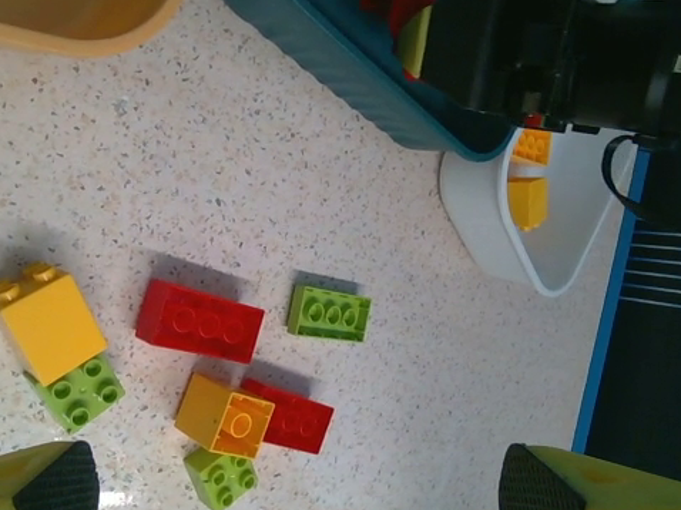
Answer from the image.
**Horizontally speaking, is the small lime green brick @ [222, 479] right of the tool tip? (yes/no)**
no

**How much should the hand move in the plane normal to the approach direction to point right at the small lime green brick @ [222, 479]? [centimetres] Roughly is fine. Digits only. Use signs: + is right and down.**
-4, 17

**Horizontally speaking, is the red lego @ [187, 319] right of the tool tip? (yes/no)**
no

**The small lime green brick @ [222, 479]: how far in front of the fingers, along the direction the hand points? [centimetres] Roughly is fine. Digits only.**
15

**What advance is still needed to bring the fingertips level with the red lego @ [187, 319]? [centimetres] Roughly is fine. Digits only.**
17

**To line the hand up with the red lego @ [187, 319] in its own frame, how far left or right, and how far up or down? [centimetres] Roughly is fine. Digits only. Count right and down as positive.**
-6, 8

